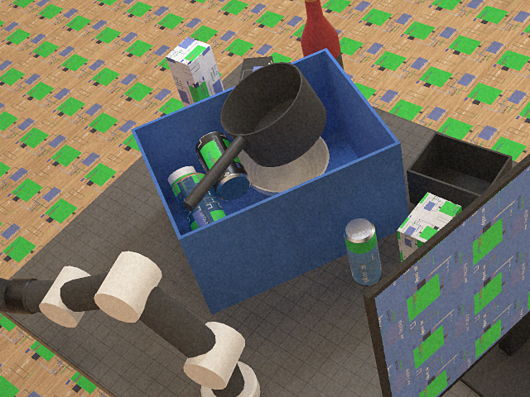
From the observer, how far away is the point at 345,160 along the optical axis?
171.4 cm

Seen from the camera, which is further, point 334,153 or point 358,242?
point 334,153

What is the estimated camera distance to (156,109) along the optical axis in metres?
3.22

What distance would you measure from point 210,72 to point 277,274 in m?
0.48

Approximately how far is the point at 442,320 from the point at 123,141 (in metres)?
2.21

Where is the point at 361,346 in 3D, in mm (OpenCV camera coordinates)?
(162, 248, 1431)

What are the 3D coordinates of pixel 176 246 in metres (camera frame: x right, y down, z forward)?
(-0.172, 0.093, 1.658)

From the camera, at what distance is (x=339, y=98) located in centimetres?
166.2

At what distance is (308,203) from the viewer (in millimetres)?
1431

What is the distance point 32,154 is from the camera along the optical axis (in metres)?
3.19

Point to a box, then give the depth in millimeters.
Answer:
(195, 71), 1722 millimeters

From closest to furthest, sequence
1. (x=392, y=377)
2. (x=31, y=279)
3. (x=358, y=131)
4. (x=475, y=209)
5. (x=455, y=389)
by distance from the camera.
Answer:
1. (x=475, y=209)
2. (x=392, y=377)
3. (x=455, y=389)
4. (x=31, y=279)
5. (x=358, y=131)

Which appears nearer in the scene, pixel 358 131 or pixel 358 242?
pixel 358 242

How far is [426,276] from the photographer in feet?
3.27

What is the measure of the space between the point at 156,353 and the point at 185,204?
288 mm

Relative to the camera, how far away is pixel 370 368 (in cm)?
140.0

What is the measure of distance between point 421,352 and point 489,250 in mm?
159

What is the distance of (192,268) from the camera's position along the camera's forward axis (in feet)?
4.69
